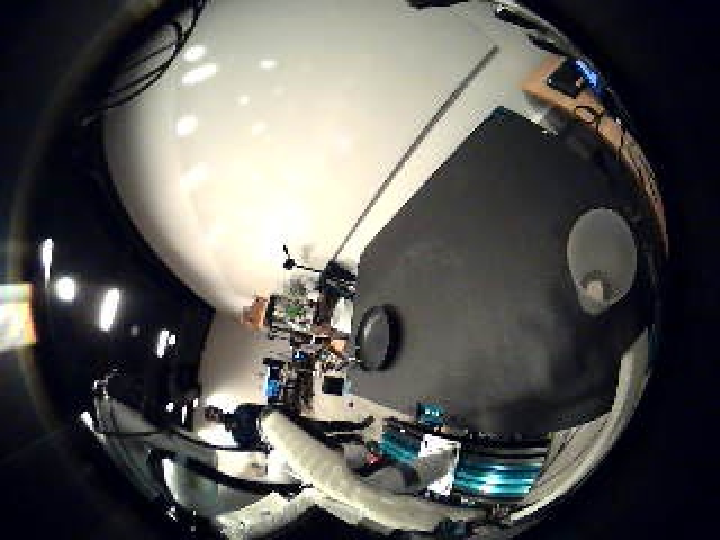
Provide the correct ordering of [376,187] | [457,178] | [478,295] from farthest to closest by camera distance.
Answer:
1. [376,187]
2. [457,178]
3. [478,295]

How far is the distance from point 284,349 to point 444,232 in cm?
702.9

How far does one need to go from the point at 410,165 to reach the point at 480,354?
2.484ft

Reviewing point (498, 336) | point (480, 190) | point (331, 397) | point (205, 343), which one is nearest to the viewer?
point (498, 336)

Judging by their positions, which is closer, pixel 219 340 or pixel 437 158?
pixel 437 158

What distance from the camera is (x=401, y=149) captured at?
63.3cm

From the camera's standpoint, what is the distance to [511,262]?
28.4 cm

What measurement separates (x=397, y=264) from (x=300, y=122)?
754mm

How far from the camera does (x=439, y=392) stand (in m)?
0.334

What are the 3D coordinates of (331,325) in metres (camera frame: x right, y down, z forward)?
(-0.235, 0.571, 1.626)

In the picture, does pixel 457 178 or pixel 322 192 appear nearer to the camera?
pixel 457 178

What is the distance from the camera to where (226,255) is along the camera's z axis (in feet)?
5.356

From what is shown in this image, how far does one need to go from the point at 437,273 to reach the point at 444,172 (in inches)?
17.25

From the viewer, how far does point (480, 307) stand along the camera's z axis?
0.329 meters

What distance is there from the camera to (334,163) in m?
0.734

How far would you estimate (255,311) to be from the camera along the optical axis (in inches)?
99.92

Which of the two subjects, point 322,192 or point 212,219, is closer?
point 322,192

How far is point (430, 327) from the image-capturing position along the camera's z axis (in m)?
0.452

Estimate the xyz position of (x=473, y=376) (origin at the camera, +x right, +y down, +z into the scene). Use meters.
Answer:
(0.249, 0.233, 0.276)

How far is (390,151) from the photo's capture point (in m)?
0.651

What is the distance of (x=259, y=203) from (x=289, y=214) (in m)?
0.214

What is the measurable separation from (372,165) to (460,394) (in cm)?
88.5

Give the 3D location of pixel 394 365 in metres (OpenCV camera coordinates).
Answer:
(0.132, 0.335, 0.526)
